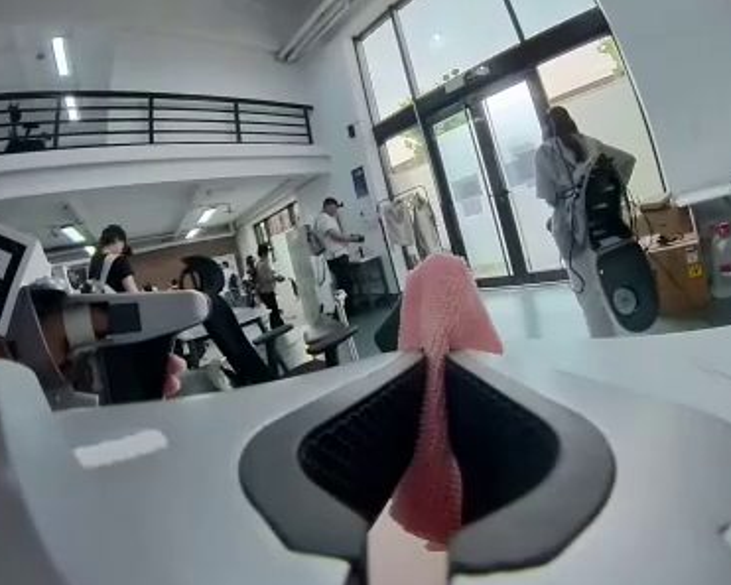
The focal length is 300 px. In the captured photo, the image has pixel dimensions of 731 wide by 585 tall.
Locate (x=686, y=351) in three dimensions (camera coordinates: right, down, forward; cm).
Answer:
(44.2, 12.3, 29.1)

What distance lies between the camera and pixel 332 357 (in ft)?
4.149

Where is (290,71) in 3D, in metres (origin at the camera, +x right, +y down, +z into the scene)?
(-1.495, -3.640, 4.324)

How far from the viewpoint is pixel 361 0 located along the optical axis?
3013mm

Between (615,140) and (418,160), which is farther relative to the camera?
(418,160)

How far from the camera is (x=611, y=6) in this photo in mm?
1173

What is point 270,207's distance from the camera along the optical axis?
19.363 feet

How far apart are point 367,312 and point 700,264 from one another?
3566 mm

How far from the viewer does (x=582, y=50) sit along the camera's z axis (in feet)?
5.484

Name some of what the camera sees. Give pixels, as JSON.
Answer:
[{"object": "cloth", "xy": [442, 304]}]

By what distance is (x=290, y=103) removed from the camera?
431.8 cm

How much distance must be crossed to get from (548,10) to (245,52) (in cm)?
451.3

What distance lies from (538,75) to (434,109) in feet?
4.435

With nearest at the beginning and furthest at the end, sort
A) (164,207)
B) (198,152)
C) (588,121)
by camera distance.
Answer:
1. (588,121)
2. (198,152)
3. (164,207)

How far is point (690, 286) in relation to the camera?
123.0 cm

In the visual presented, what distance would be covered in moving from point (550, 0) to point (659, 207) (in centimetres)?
234.2

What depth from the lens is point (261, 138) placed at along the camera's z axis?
4162 mm

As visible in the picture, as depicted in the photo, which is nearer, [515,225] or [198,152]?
[515,225]
